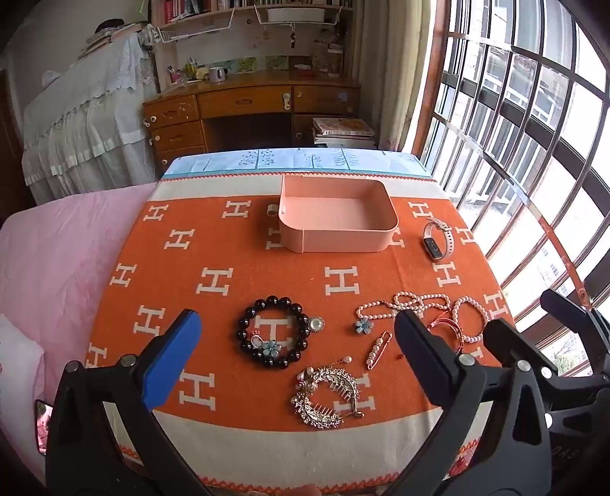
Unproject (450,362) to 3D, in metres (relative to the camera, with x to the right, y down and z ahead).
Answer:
(0.055, 0.044, 0.063)

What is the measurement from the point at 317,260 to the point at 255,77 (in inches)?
50.22

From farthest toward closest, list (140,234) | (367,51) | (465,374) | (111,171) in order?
(111,171), (367,51), (140,234), (465,374)

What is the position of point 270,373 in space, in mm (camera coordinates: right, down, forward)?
(-32, 148, 229)

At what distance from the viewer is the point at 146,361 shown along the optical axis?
0.06 metres

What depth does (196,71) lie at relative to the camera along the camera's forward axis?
117.4cm

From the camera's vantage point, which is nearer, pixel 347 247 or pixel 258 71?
pixel 347 247

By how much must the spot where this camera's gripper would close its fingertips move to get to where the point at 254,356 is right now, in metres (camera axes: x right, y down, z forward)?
(-0.049, 0.095, 0.105)

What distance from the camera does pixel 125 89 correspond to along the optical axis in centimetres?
86.2

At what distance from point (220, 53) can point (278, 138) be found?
807mm

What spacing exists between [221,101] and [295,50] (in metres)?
0.74

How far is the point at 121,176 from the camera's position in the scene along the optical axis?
1.15m

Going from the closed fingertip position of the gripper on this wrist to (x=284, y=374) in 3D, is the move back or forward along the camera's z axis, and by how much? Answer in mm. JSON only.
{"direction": "forward", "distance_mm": 97}

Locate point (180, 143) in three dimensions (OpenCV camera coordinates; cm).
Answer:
(-69.9, -56.6, 117.2)

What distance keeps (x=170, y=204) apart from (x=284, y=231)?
267 mm

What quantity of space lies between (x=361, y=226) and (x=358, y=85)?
1014 millimetres

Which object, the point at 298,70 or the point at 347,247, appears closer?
the point at 347,247

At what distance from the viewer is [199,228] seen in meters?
0.38

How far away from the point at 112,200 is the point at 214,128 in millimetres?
805

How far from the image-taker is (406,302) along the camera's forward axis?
283 mm

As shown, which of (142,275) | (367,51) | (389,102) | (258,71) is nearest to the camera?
(142,275)

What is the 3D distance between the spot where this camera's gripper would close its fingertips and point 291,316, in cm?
15.8

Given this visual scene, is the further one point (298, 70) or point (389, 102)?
point (298, 70)

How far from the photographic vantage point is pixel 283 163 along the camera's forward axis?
1.691 feet

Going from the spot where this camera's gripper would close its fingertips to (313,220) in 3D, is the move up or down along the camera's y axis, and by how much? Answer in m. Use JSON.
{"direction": "up", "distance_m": 0.066}

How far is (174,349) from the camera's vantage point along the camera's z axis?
0.249ft

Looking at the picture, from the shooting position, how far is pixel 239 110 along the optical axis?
107.4 centimetres
